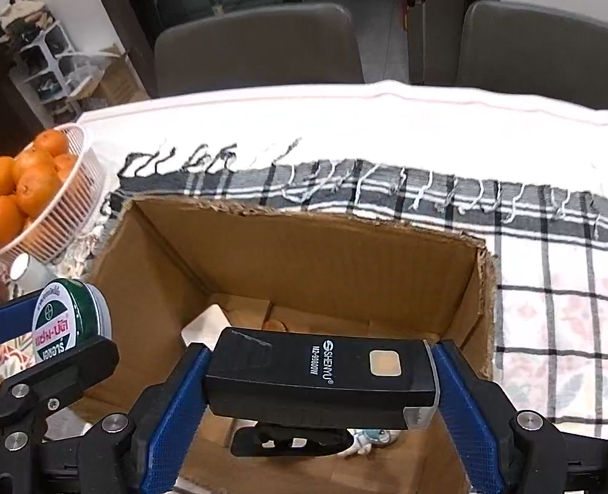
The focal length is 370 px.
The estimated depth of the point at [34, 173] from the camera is 15.0 inches.
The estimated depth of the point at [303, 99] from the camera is 20.4 inches.
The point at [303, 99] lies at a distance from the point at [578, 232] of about 16.1 inches.
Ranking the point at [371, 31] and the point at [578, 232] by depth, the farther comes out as the point at [371, 31].
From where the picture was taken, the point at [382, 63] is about 70.0 inches away.
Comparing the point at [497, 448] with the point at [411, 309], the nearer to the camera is the point at [497, 448].
